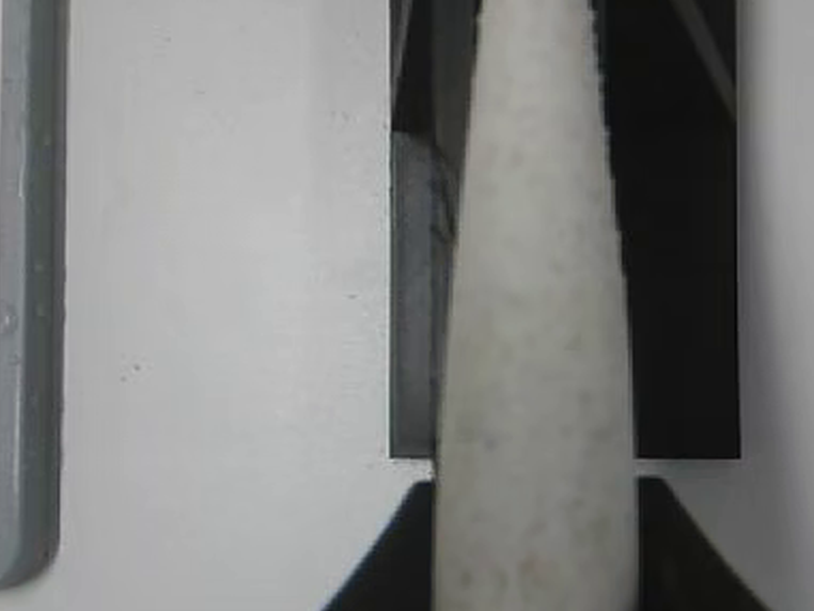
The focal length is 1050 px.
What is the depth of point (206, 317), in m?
0.24
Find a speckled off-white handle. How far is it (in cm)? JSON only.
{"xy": [535, 565], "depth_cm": 8.7}
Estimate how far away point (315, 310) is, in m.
0.24
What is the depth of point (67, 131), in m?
0.24
